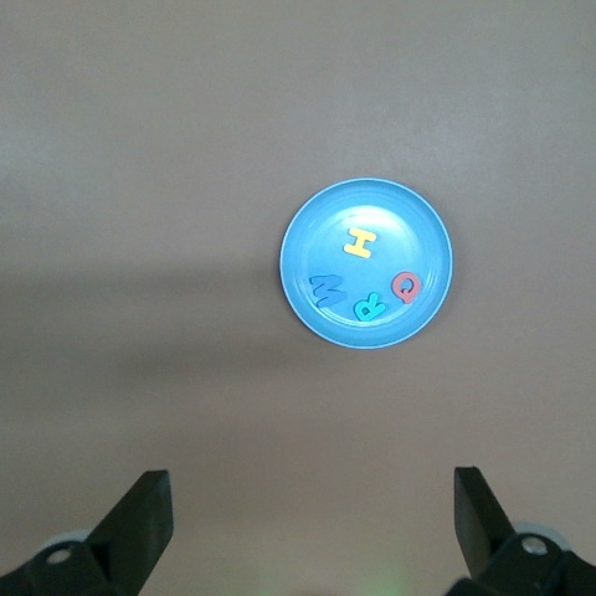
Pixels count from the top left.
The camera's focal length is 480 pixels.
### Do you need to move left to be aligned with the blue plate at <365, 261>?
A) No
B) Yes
A) No

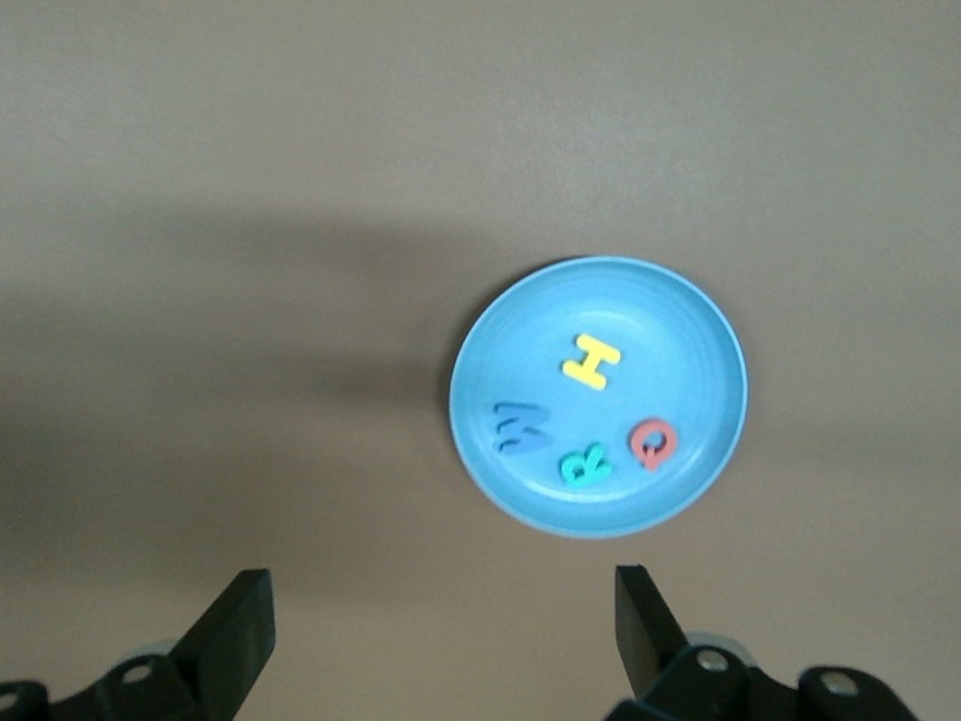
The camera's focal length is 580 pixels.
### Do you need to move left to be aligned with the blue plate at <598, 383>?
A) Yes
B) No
B) No

